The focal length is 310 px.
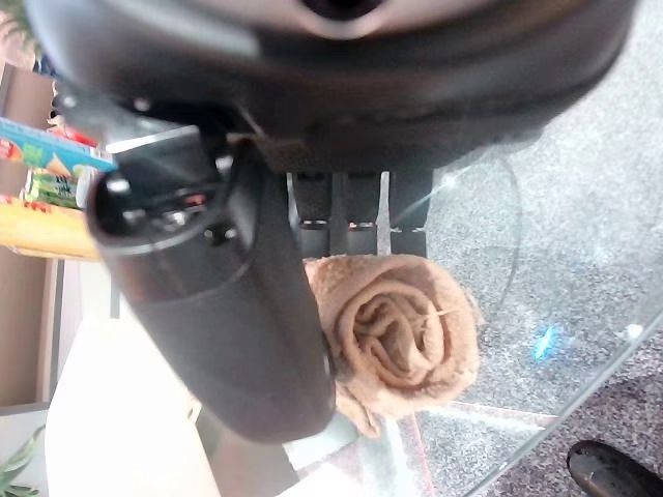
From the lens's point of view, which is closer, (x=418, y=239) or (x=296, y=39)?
(x=296, y=39)

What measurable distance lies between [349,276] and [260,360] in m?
0.037

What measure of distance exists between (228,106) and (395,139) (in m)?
0.032

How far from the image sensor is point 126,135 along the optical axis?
53mm

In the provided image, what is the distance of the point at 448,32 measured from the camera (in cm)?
4.5

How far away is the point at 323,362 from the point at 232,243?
53mm

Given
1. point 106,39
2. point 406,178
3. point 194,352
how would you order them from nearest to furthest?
point 106,39 → point 194,352 → point 406,178

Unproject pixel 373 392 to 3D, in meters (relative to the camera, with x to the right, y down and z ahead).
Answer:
(0.014, 0.042, 0.097)

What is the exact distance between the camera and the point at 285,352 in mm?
82

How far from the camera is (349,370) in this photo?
0.098 meters

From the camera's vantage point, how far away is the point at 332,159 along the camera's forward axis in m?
0.071

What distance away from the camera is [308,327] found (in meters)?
0.086

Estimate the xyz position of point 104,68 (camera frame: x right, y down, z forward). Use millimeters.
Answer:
(-33, -28, 47)

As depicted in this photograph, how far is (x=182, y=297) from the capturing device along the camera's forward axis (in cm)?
6.2

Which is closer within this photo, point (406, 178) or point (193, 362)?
point (193, 362)

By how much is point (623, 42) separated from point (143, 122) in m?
0.083

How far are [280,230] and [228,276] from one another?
0.054ft

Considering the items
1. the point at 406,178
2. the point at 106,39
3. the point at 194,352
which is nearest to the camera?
the point at 106,39

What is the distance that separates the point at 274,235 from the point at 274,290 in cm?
1.3

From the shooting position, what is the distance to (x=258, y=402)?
3.38 inches

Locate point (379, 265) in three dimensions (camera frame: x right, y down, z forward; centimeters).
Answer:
(1.6, 0.3, 9.8)

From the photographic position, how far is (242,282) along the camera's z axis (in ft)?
0.209
